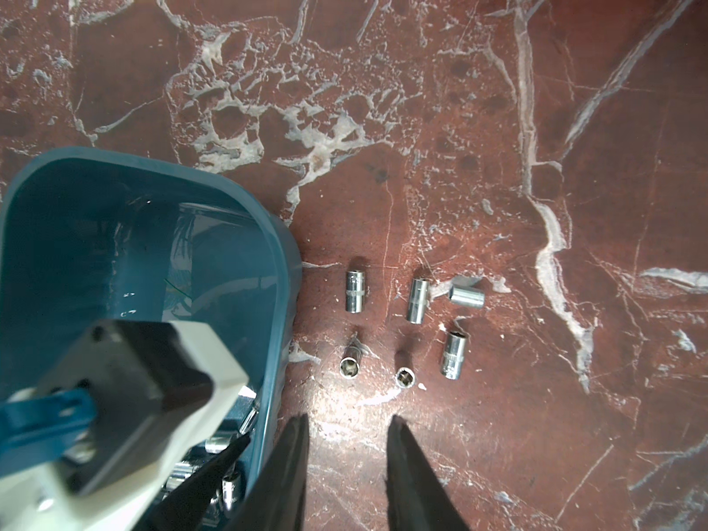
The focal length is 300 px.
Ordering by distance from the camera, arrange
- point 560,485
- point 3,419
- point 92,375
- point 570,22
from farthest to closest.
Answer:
point 560,485
point 570,22
point 92,375
point 3,419

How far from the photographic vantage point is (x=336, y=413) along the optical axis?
212 millimetres

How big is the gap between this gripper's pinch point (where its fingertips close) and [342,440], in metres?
0.135

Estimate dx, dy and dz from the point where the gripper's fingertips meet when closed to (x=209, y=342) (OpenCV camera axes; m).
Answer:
(-0.050, -0.023, 0.011)

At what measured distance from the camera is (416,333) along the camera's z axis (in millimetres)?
200

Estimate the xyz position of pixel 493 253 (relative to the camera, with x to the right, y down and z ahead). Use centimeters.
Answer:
(8.7, -0.7, 19.0)

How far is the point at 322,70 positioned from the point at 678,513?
0.341m

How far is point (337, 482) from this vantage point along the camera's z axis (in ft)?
0.712

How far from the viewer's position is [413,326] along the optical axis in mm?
200

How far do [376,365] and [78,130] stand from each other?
0.272 metres

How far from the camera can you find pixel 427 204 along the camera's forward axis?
192mm

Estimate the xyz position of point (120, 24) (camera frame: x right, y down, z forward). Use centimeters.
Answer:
(-16.6, -15.9, 20.3)

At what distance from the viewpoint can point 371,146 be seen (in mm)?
192

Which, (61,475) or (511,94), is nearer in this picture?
(61,475)

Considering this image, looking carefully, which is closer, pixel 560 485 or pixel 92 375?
pixel 92 375

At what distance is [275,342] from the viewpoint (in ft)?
0.460

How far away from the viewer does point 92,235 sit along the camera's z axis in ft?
0.649

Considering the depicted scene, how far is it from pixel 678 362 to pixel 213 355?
256mm

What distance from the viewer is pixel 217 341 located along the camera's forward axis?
110mm

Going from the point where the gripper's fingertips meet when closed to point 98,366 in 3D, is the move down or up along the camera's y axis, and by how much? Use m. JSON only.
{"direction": "up", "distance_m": 0.023}

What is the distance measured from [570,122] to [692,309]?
0.124 meters

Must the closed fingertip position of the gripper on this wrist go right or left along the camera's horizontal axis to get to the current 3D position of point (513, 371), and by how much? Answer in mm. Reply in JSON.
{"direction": "right", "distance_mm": 104}

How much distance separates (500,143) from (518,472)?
0.649 ft

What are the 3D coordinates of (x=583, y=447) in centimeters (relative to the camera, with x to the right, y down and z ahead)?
(14.5, 10.8, 19.5)

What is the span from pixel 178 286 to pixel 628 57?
31.2 cm

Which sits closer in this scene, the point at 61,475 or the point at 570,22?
the point at 61,475

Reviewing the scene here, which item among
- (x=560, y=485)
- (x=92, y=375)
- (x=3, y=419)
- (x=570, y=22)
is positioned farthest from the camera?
(x=560, y=485)
